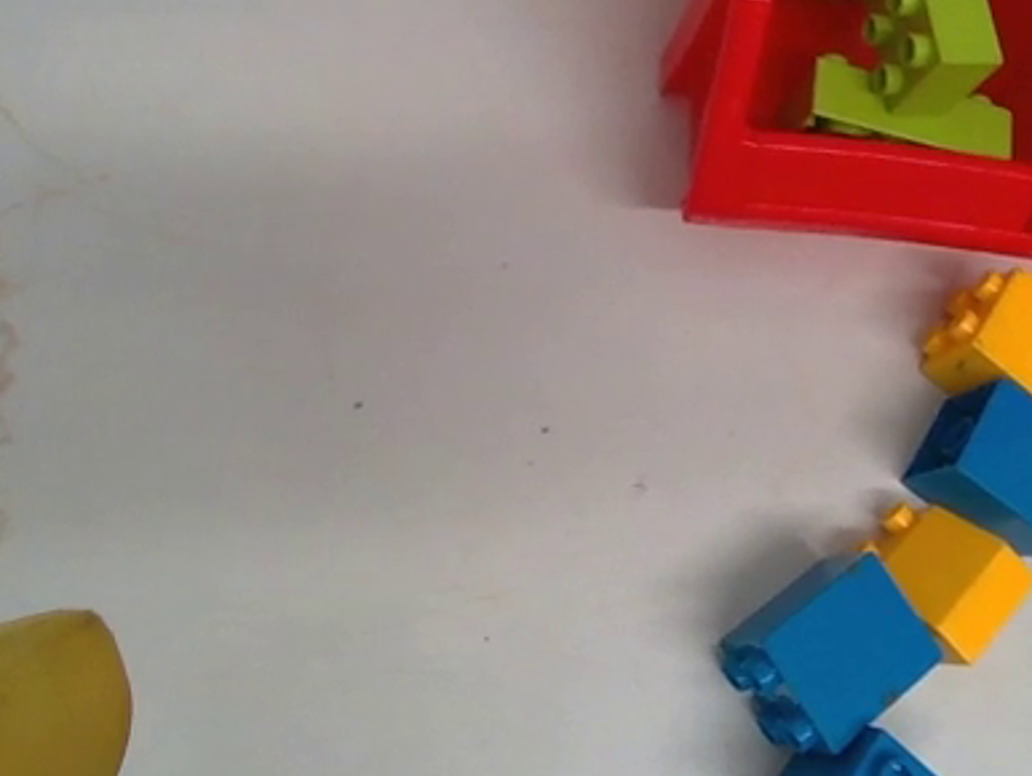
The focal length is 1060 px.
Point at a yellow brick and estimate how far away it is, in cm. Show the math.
Location: (958, 573)
Edge pixels: (882, 524), (1005, 623)
Size in pixels = sqrt((1005 - 882)^2 + (623 - 524)^2) = 158 px
Physical size: about 4.0 cm
Depth = focal length * physical size / size in pixels = 1060 * 4.0 / 158 = 26.8 cm
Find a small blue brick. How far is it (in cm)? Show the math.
Location: (838, 646)
Edge pixels: (754, 715), (902, 597)
Size in pixels = sqrt((902 - 754)^2 + (715 - 597)^2) = 189 px
Physical size: about 4.9 cm
Depth = focal length * physical size / size in pixels = 1060 * 4.9 / 189 = 27.5 cm
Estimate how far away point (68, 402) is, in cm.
26.0
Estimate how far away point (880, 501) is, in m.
0.30
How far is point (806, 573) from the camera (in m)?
0.28
